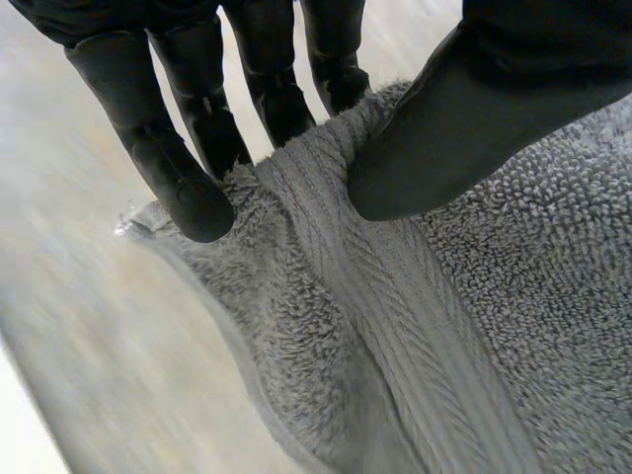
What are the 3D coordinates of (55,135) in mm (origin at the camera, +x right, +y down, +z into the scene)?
(-358, -143, 526)

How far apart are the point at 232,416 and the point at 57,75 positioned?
52.5cm

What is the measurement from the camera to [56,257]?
514 millimetres

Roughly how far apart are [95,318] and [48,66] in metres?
0.354

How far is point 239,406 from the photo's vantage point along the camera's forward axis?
515mm

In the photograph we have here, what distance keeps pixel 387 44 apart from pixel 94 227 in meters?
0.509

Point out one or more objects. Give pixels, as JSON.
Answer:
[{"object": "terry cloth", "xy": [395, 327]}]

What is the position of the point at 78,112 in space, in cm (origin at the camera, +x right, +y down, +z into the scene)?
(-33.0, -17.8, 53.2)

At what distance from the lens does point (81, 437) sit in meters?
0.494

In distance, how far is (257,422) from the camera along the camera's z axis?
1.691 ft

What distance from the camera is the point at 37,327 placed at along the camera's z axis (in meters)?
0.503

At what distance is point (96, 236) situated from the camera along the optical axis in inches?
20.52

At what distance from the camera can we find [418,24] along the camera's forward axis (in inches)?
23.76

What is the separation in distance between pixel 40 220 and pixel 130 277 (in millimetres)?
142

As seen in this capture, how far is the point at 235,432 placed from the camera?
1.677 feet
